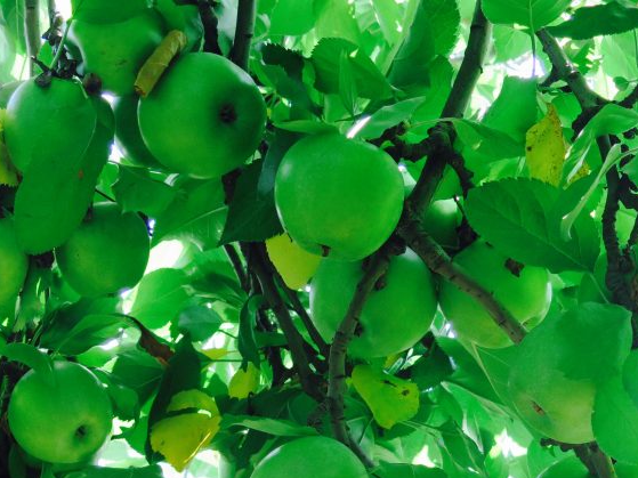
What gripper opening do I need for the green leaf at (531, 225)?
Width-wise, the green leaf at (531, 225) comes in at 4 centimeters.
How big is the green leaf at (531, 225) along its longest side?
Lengthwise, the green leaf at (531, 225) comes in at around 7 centimeters.
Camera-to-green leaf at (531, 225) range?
Relative to the camera, the green leaf at (531, 225) sits at a depth of 70 centimeters.
